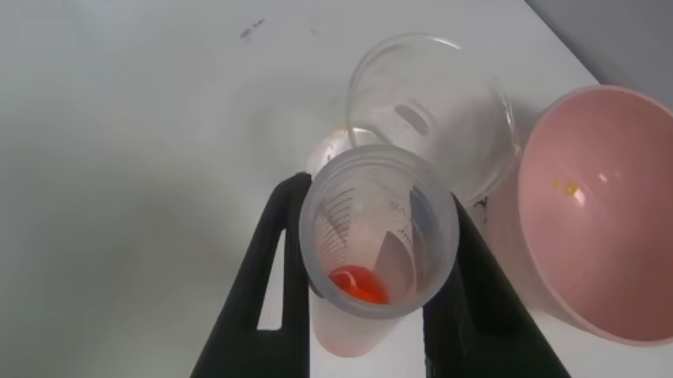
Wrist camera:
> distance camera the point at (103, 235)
~23.8 centimeters
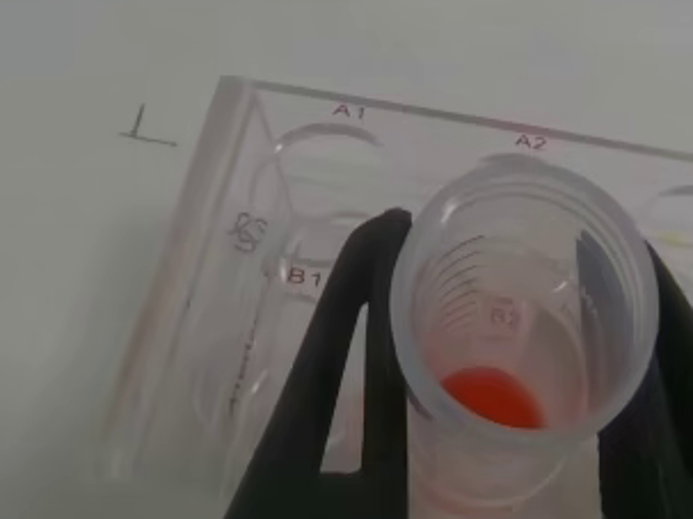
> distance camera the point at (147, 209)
~22.6 centimeters
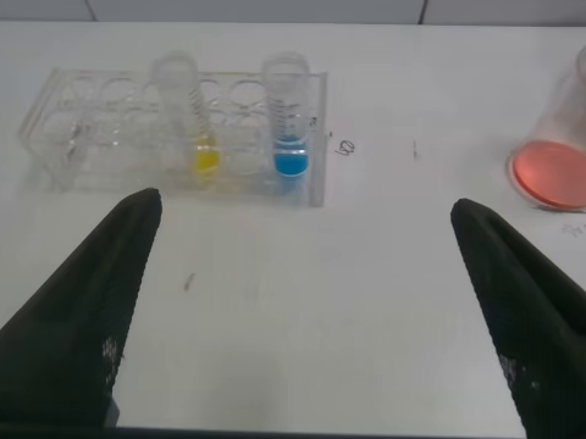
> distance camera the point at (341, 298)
~29.7 centimeters
